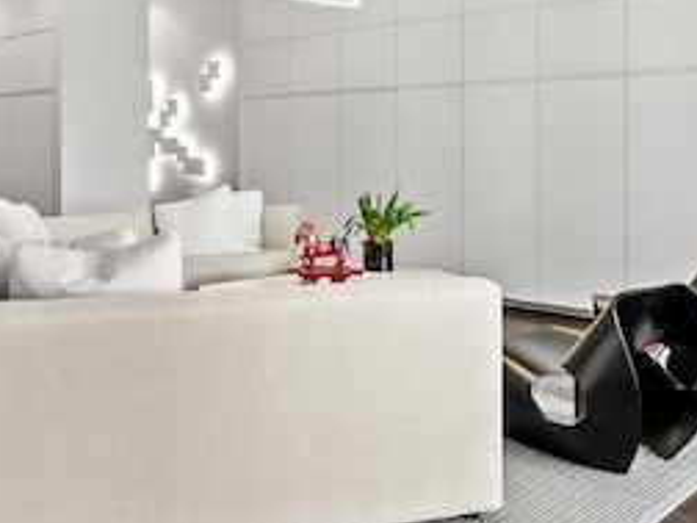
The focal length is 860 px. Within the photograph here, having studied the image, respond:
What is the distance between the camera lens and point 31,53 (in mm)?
6604

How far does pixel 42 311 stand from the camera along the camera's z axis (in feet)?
7.11

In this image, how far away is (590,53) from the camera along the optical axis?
5351 mm

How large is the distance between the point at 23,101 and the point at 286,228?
2.71 metres

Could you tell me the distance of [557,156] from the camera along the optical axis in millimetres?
5579

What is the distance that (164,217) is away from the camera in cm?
523

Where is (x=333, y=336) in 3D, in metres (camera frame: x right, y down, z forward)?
(-0.04, 0.19, 2.40)

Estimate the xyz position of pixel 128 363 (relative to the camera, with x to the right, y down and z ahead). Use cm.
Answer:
(-56, 25, 223)

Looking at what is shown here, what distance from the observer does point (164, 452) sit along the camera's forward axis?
2290mm

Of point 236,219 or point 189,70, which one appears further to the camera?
point 189,70

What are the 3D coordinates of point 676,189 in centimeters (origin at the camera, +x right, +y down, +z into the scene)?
(192, -44, 509)

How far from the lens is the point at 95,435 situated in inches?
87.6

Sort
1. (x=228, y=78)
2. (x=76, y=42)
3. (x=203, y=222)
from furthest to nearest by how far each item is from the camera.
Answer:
(x=228, y=78) → (x=76, y=42) → (x=203, y=222)

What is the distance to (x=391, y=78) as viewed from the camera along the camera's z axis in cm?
643

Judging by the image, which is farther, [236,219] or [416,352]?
[236,219]

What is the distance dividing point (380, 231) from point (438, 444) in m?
1.51

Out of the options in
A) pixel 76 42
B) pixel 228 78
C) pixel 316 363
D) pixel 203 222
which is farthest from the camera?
pixel 228 78

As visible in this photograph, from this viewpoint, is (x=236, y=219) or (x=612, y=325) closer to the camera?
(x=612, y=325)

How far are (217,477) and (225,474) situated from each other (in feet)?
0.07

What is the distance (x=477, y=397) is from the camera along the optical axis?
2593 millimetres

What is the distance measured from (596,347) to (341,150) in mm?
4226

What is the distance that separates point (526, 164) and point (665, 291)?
9.28ft

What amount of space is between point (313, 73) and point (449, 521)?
16.1ft
